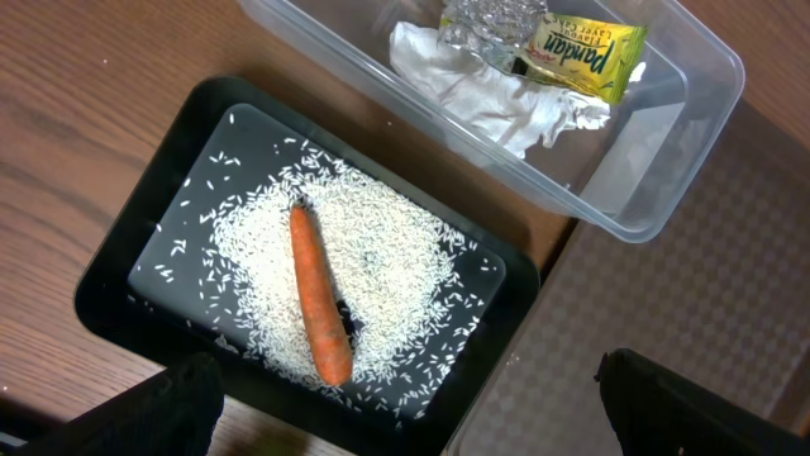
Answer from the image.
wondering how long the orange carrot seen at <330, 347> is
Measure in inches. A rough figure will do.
My estimate is 5 inches.

